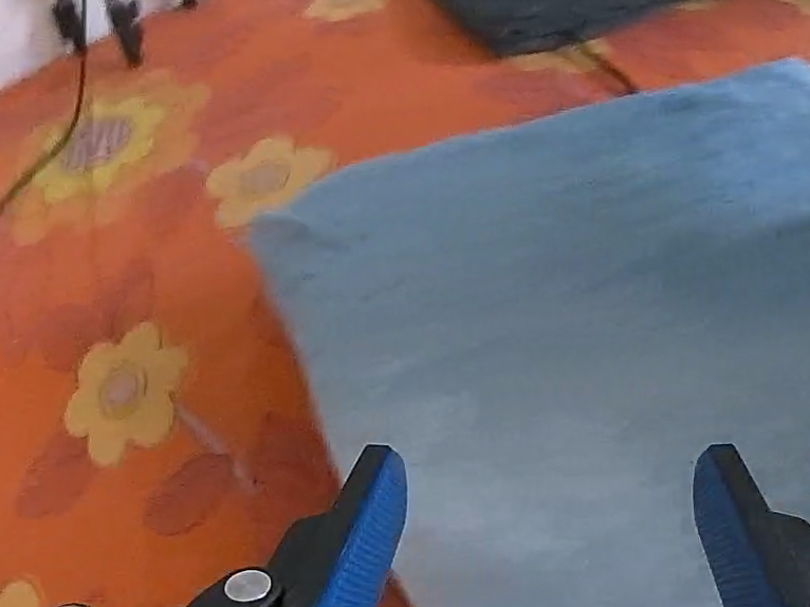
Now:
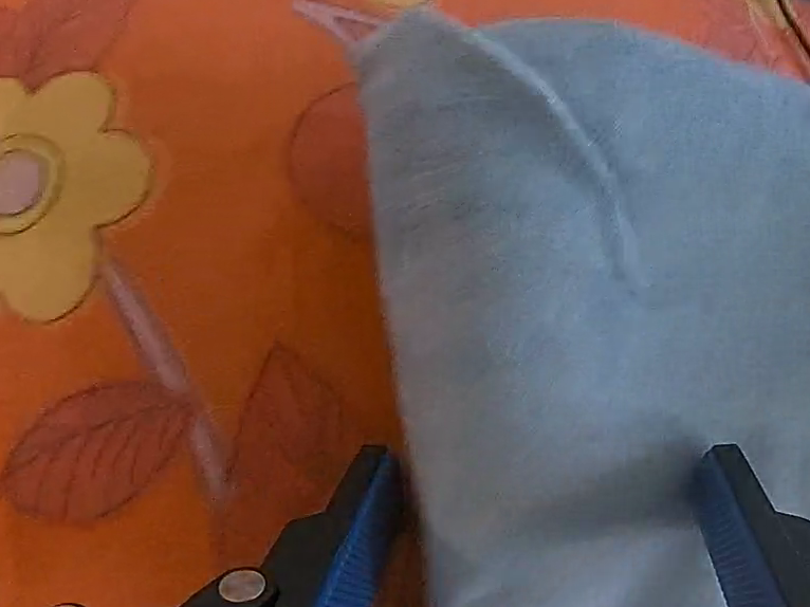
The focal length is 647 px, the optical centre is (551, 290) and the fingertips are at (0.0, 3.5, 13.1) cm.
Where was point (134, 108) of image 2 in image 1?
[171, 330]
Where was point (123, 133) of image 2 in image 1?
[170, 345]
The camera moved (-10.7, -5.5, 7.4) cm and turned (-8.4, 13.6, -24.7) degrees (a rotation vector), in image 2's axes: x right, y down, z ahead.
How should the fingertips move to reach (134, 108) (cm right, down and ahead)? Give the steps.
Match in image 1: (171, 330)
Lens distortion: too large to triangulate
Depth by eye ≈ 12.8 cm
Right of the camera ≈ -10.0 cm
Down from the camera ≈ -4.4 cm
From the fingertips = (right, down, depth) - fingertips = (-10.0, -4.4, 12.8) - (0.0, 3.5, 13.1) = (-10.0, -7.9, -0.3) cm
Between the fingers? no
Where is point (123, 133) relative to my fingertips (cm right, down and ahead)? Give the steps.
Match in image 1: (170, 345)
Lens distortion: too large to triangulate
Depth by eye ≈ 12.4 cm
Right of the camera ≈ -10.0 cm
Down from the camera ≈ -3.7 cm
From the fingertips = (right, down, depth) - fingertips = (-10.0, -3.7, 12.4) - (0.0, 3.5, 13.1) = (-10.0, -7.2, -0.7) cm
Between the fingers? no
